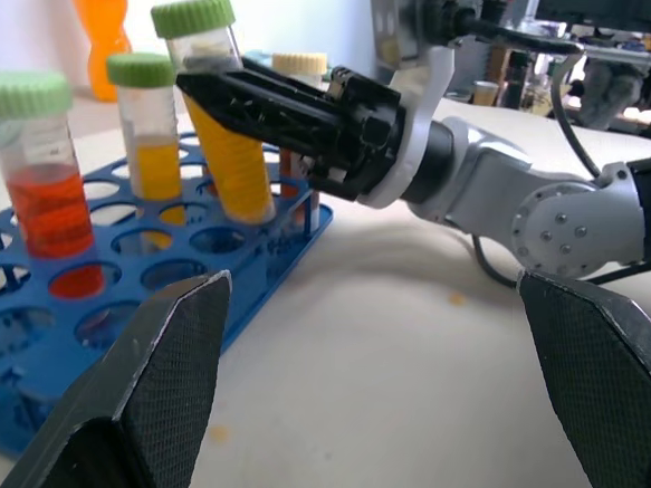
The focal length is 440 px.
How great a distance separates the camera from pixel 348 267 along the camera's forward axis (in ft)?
0.927

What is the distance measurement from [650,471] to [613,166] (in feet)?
0.705

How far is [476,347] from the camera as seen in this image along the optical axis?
225mm

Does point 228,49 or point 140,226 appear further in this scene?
point 140,226

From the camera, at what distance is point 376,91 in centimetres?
21.5

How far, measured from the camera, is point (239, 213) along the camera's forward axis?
0.235 meters

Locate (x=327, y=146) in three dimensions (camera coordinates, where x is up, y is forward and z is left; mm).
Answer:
(46, 210, -1)

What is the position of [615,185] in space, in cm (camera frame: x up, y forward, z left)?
(3.0, 22.0, -14.9)

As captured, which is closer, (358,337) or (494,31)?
(494,31)

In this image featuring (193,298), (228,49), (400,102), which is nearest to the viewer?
(193,298)

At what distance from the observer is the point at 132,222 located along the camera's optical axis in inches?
9.03

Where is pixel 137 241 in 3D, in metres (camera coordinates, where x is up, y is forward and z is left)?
(0.001, 0.222, 0.094)

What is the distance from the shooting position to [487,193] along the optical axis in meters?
0.242

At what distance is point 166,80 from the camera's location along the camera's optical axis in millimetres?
222

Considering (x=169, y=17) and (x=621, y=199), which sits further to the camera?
(x=621, y=199)

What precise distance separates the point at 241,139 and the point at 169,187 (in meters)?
0.066

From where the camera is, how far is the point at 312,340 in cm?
22.3

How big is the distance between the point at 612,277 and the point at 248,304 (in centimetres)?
21.2

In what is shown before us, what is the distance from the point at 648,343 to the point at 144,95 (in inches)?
8.98

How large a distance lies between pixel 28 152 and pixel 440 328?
0.207 m

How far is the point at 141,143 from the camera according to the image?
0.237m

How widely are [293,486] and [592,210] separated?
0.192 meters

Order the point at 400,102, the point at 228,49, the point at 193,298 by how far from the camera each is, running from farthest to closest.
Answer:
the point at 400,102 > the point at 228,49 > the point at 193,298
